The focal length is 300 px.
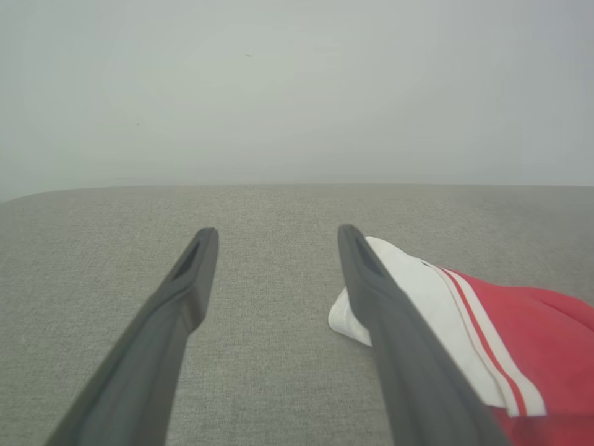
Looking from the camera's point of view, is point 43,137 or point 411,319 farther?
point 43,137

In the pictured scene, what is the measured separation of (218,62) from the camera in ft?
1.63

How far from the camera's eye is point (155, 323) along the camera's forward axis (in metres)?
0.07

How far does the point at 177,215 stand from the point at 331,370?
0.25 metres

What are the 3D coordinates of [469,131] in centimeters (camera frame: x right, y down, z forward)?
(35.3, -18.7, 61.5)

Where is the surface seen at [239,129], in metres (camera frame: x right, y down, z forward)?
(-0.108, -0.175, 0.563)

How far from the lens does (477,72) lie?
549 millimetres

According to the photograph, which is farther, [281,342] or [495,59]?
[495,59]

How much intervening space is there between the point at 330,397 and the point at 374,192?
304 millimetres

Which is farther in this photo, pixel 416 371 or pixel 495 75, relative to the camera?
pixel 495 75

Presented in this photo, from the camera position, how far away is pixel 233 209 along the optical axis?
0.39 meters

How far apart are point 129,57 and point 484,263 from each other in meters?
0.59

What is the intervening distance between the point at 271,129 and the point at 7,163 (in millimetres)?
518

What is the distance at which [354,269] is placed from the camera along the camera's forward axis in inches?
3.40

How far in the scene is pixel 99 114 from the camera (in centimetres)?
52.2

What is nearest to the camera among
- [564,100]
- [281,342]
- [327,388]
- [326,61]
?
[327,388]

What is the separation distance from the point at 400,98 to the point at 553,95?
1.075 ft

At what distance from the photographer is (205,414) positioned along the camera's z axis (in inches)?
7.57

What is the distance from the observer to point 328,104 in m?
0.55

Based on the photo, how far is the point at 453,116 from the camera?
0.59m

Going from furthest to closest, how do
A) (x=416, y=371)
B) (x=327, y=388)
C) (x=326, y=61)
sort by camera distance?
(x=326, y=61)
(x=327, y=388)
(x=416, y=371)

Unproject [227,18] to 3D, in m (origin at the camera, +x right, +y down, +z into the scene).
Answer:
(-0.110, -0.322, 0.462)

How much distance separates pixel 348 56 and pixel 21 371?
0.57 metres
